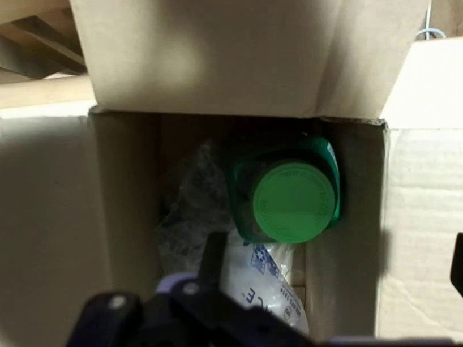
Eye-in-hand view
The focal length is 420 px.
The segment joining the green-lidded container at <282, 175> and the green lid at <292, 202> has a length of 1.9 centimetres.
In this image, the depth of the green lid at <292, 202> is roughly 27.0 centimetres.
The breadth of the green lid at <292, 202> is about 5.4 centimetres.
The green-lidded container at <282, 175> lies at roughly 26.6 centimetres from the camera.
